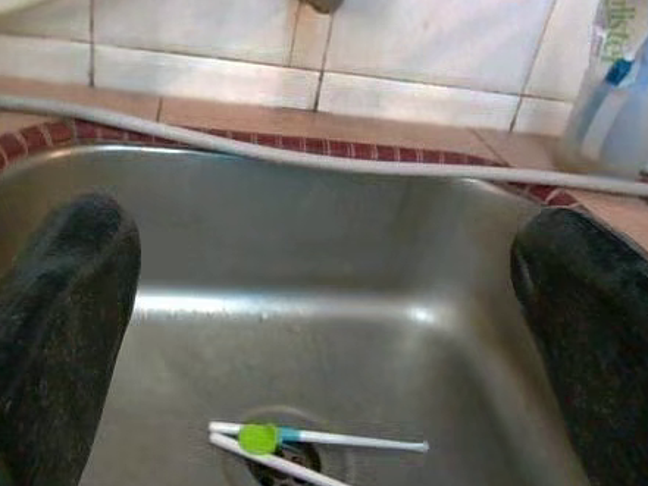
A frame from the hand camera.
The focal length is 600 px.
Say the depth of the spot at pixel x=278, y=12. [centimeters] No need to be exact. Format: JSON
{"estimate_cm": 47}
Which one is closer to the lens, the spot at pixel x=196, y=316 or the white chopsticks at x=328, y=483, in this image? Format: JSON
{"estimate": "white chopsticks at x=328, y=483"}
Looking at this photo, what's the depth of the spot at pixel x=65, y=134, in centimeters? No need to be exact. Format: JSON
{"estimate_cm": 40}
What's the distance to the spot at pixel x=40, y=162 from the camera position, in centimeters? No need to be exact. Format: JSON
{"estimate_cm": 38}
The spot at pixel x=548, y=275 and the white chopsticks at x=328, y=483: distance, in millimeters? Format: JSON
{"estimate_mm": 341}
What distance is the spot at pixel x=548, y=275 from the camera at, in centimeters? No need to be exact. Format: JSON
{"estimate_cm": 9}
